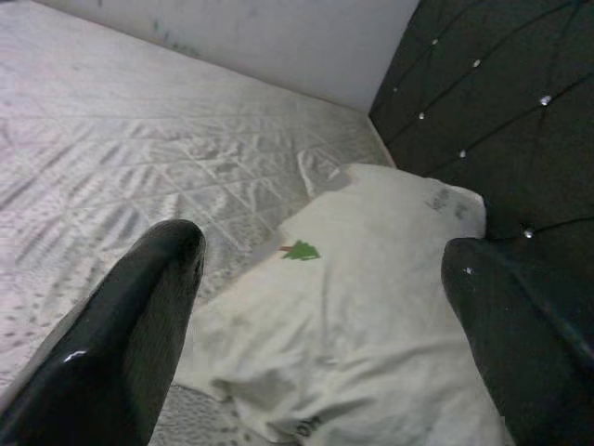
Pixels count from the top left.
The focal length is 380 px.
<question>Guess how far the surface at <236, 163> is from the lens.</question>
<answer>83.1 cm.</answer>
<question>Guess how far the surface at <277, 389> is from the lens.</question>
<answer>36.6 cm.</answer>
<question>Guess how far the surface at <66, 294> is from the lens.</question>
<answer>44.5 cm.</answer>
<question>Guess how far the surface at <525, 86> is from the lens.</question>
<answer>71.3 cm.</answer>
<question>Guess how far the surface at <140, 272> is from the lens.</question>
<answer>7.1 cm.</answer>
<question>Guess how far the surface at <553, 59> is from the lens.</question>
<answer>66.5 cm.</answer>
